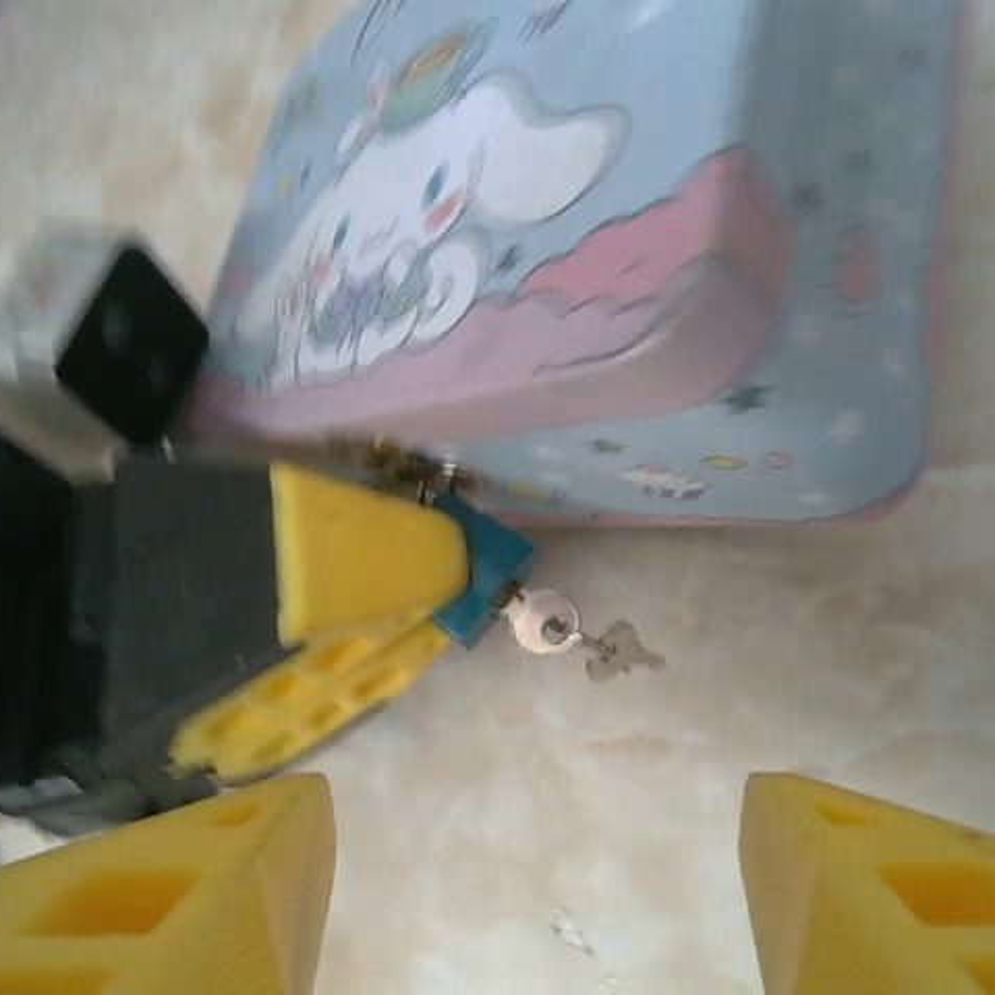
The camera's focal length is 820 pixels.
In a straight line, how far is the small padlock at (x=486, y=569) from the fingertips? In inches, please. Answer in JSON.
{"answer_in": 2.8}
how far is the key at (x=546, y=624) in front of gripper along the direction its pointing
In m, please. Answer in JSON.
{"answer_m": 0.064}
